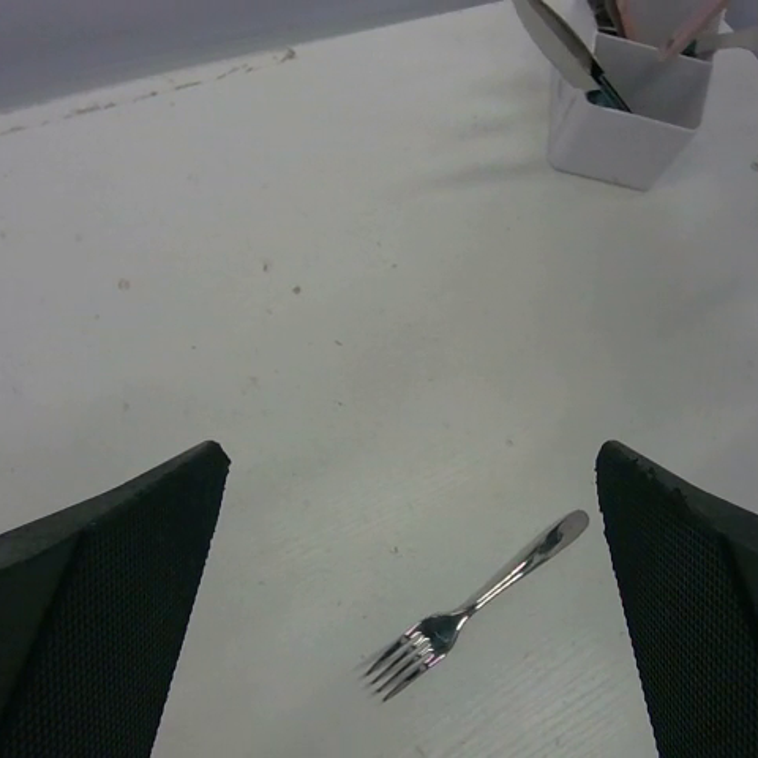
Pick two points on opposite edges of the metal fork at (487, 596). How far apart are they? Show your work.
Real size: about 16.5 cm
Edge pixels: (370, 686), (588, 520)
Size in pixels = sqrt((588 - 370)^2 + (686 - 520)^2) = 274 px
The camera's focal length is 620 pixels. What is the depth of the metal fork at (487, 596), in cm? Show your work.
Distance = focal length * real size / size in pixels = 620 * 16.5 / 274 = 37.3 cm
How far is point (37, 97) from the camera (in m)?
0.43
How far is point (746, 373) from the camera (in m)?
0.46
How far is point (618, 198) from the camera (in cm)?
50.5
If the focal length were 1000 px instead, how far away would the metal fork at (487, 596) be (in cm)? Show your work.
Distance = focal length * real size / size in pixels = 1000 * 16.5 / 274 = 60.2 cm
